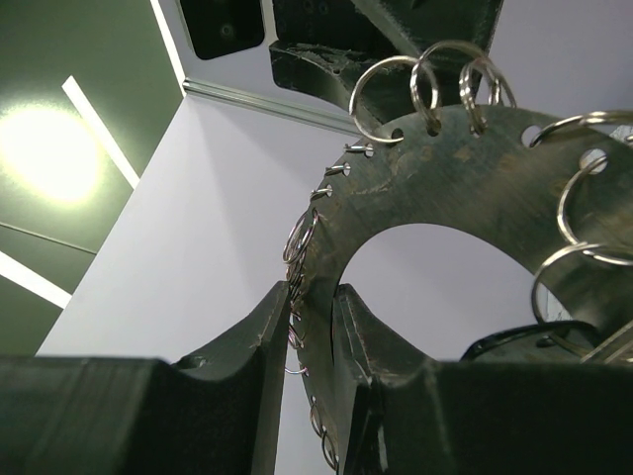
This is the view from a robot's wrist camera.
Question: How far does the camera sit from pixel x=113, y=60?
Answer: Pixel x=113, y=60 sits about 235.5 centimetres away.

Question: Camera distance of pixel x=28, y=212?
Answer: Somewhere near 218.4 centimetres.

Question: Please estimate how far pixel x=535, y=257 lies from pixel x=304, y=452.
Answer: Around 64.9 centimetres, point to point.

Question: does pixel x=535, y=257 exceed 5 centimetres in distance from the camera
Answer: yes

